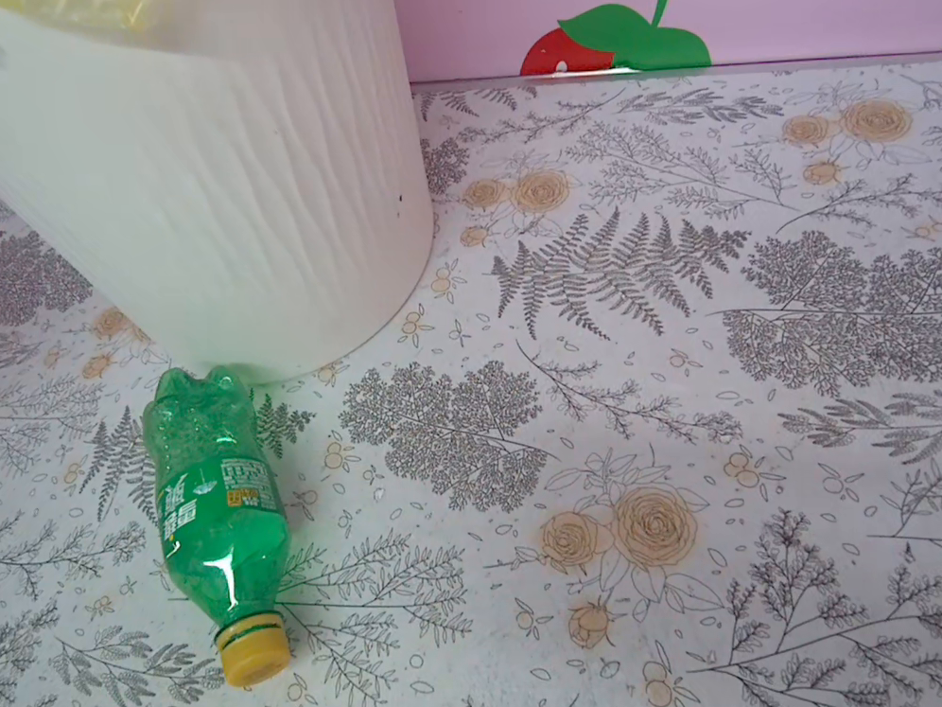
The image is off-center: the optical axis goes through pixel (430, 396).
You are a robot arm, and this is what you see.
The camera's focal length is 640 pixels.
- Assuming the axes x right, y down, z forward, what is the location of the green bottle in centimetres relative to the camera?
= [-10.0, 4.7, 30.9]
